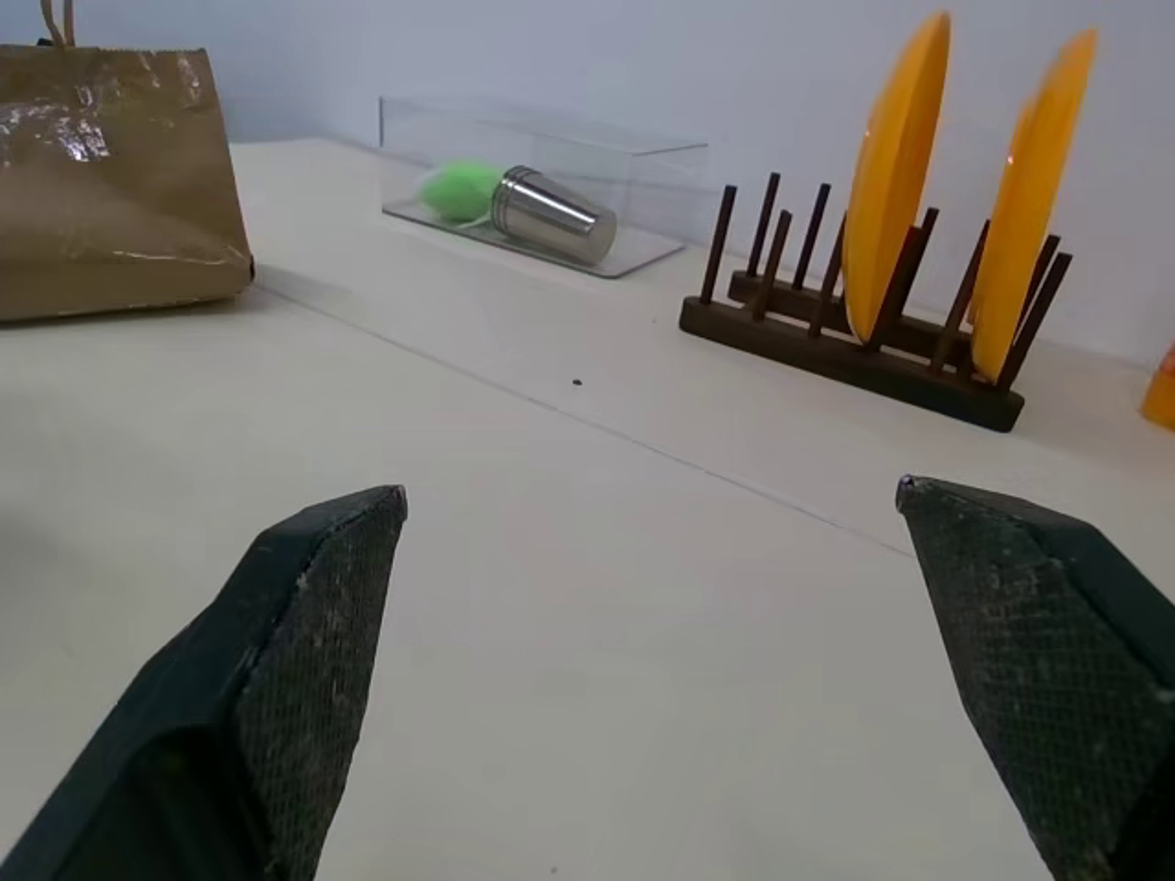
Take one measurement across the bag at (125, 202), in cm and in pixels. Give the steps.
Real size ≈ 13.0 cm
Edge pixels: (125, 50), (125, 307)
Size in the image = 307 − 50 = 257 px
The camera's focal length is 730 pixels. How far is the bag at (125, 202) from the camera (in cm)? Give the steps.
Distance = focal length × real size / size in the image = 730 × 13.0 / 257 = 36.9 cm
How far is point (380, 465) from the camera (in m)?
0.290
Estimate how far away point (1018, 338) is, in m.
0.389
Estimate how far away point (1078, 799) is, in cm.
6.7
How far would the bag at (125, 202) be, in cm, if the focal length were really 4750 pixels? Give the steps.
Distance = focal length × real size / size in the image = 4750 × 13.0 / 257 = 240.3 cm
